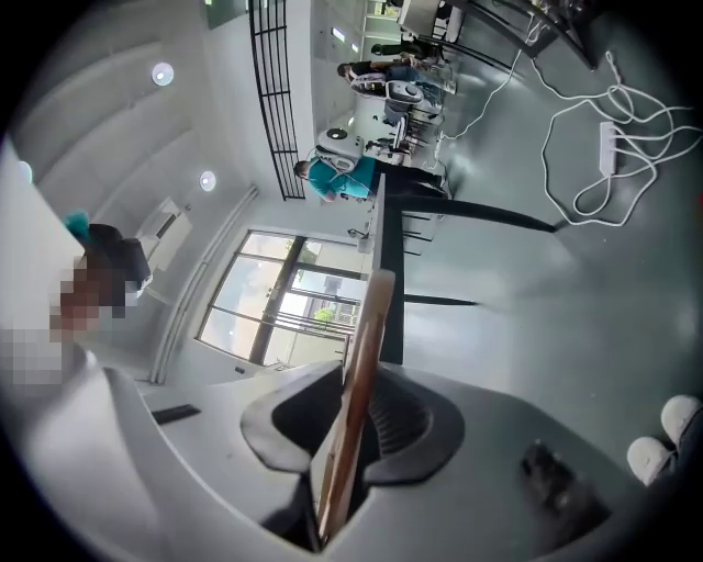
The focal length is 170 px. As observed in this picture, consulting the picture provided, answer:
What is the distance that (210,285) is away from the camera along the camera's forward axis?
3468 millimetres

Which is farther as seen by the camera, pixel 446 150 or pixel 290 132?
pixel 290 132

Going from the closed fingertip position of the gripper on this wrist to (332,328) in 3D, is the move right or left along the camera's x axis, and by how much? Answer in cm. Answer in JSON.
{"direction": "left", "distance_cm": 43.9}

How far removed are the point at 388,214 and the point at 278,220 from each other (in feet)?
16.664

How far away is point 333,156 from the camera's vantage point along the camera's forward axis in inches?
46.73

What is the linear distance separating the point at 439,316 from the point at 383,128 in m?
5.386

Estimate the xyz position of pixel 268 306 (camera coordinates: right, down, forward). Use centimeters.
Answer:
(-201.9, 60.3, 356.5)

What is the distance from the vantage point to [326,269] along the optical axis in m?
4.144

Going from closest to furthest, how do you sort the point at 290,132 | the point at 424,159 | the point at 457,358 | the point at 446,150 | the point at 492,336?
the point at 492,336
the point at 457,358
the point at 446,150
the point at 424,159
the point at 290,132

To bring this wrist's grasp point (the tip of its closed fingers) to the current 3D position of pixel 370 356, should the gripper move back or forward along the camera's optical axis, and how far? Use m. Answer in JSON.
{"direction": "back", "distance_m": 0.029}

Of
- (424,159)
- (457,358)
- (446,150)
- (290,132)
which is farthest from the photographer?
(290,132)

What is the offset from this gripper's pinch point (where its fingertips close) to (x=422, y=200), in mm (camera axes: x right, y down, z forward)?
(172, -252, 263)

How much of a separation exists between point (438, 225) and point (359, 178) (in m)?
0.984

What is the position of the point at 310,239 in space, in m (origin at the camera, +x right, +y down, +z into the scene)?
(-1.302, -1.185, 4.602)

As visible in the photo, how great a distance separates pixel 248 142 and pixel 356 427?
5.762m

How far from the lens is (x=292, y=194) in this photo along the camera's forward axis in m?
4.774

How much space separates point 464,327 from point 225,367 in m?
4.074

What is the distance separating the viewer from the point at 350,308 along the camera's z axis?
3754mm

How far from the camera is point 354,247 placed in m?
4.567

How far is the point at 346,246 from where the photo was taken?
179.85 inches

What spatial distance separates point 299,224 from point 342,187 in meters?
3.456

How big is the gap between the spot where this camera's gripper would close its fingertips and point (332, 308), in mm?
3712

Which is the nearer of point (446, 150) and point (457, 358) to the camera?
point (457, 358)

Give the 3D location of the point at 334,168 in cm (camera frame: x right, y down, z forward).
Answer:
(-18.5, -99.1, 128.8)

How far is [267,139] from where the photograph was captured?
10.519 ft

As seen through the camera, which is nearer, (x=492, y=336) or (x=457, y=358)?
(x=492, y=336)

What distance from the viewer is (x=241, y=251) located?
14.186 ft
